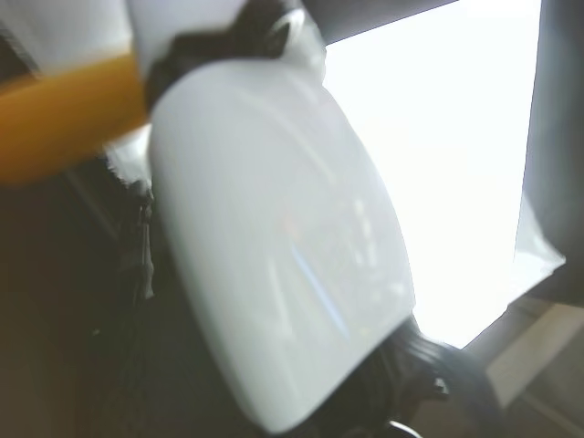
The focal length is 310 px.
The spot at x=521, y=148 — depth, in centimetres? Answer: Roughly 46.6 cm
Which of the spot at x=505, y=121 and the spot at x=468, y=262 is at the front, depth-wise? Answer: The spot at x=505, y=121
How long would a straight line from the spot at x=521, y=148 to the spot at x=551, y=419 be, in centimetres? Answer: Roughly 183.3 cm
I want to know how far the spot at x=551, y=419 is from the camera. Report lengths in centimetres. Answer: Roughly 156.9 cm
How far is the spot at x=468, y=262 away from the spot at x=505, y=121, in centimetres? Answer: Roughly 23.9 cm
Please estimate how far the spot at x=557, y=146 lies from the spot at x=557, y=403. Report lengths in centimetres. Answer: Roughly 180.4 cm
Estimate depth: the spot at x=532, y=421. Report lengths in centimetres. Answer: Roughly 160.1 cm
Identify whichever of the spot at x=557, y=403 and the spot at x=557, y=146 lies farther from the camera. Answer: The spot at x=557, y=403
